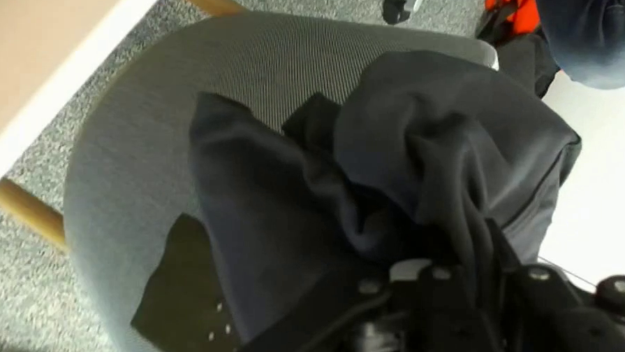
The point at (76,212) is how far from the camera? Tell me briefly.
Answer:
The point at (76,212) is at a depth of 55 cm.
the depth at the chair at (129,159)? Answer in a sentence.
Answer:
As far as I can tell, the chair at (129,159) is 49 cm from the camera.
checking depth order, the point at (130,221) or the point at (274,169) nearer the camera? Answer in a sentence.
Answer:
Between the point at (130,221) and the point at (274,169), the lens is nearest to the point at (274,169).
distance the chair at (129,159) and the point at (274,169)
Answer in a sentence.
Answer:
The distance of the chair at (129,159) from the point at (274,169) is about 35 cm.
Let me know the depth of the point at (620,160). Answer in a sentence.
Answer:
The point at (620,160) lies at roughly 140 cm from the camera.
